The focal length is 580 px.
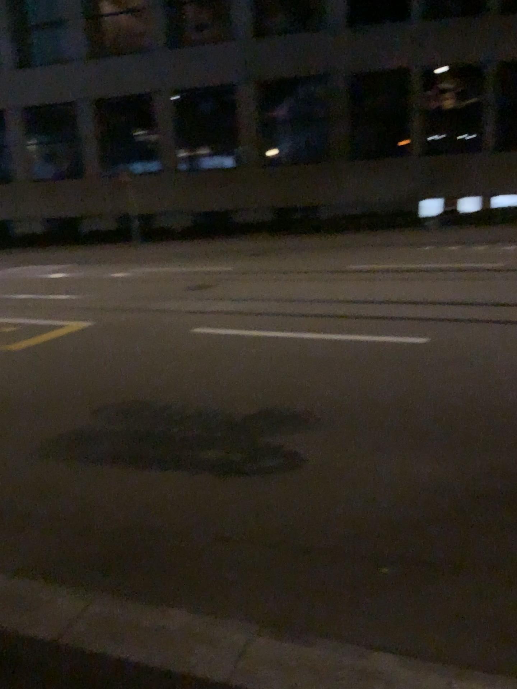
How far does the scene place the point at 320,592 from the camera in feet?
8.28

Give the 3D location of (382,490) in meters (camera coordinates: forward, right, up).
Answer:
(3.31, 0.72, -0.88)

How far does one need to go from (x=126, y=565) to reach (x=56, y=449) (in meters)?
1.63

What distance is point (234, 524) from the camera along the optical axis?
10.1 ft

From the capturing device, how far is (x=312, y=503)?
10.6ft

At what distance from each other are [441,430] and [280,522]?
1506 millimetres

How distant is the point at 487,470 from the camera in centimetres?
339

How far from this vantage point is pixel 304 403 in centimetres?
468

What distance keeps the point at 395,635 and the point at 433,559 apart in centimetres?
54

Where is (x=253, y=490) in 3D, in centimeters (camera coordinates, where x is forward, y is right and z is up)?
(343, -3, -91)

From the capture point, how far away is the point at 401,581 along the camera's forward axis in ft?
8.40

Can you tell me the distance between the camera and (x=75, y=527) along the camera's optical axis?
3174 mm

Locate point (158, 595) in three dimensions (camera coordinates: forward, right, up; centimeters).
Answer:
(256, -44, -114)

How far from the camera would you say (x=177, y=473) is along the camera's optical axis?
3.70 meters

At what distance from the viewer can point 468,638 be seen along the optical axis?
2.21 meters

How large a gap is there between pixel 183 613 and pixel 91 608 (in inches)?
15.5

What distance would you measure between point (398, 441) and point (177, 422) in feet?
5.53
